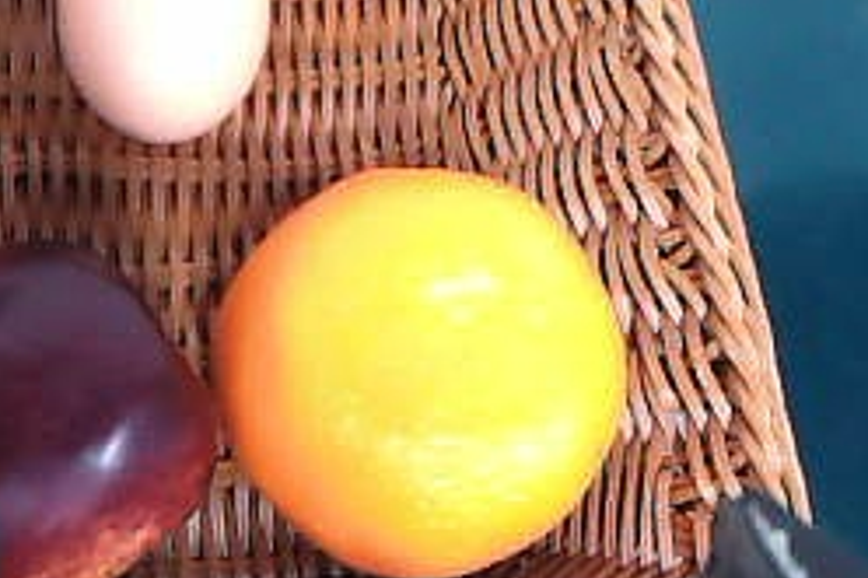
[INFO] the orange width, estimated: 7 cm.
